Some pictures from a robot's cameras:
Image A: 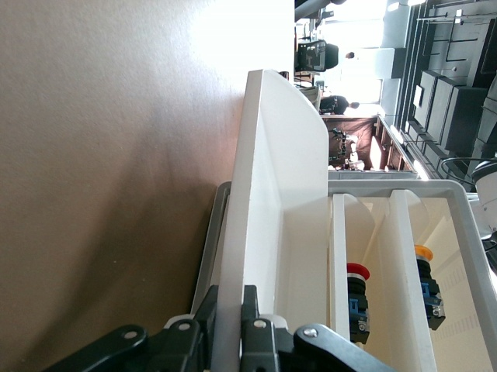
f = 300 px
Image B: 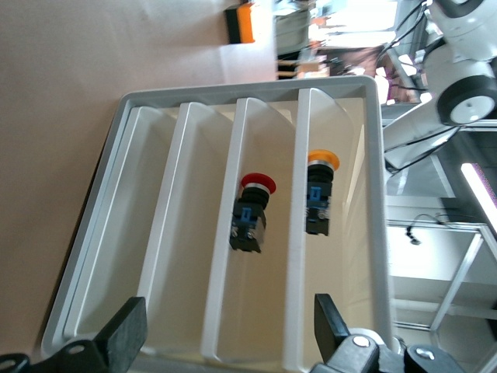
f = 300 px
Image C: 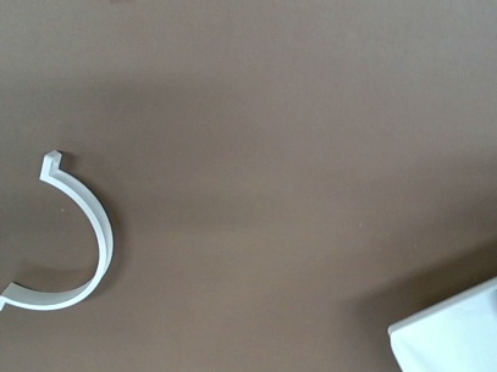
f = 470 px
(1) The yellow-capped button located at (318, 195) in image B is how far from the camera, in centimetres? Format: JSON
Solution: {"estimate_cm": 27.4}
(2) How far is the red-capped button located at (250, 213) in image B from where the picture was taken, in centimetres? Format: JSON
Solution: {"estimate_cm": 29.5}
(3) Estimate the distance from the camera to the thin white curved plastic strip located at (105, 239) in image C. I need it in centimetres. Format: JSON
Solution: {"estimate_cm": 47.6}
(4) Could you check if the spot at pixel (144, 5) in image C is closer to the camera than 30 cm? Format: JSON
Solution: {"estimate": false}
